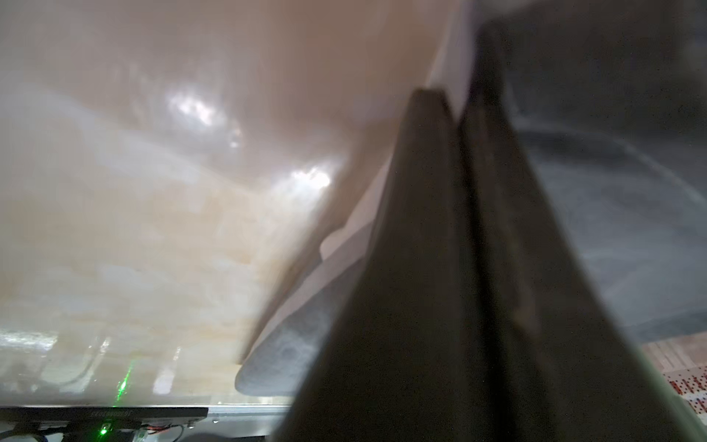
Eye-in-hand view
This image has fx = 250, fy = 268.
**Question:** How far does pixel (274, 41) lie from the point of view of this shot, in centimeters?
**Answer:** 8 cm

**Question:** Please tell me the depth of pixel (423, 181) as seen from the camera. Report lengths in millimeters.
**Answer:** 67 mm

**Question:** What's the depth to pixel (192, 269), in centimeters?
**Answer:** 13 cm

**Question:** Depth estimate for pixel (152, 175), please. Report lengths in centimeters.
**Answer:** 10 cm

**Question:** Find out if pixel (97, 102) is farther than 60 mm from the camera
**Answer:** yep

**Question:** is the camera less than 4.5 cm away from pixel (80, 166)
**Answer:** nope

